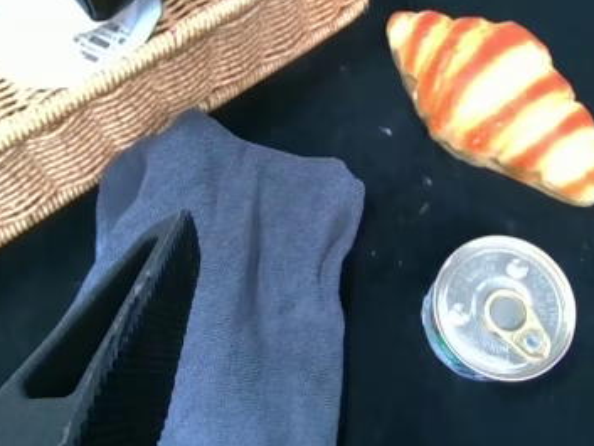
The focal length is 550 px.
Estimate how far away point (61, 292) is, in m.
0.262
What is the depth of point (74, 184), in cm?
27.0
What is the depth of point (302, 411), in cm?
24.4
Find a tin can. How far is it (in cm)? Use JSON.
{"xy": [497, 310], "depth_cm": 24.6}
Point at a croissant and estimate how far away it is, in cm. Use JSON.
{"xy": [505, 116], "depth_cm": 28.1}
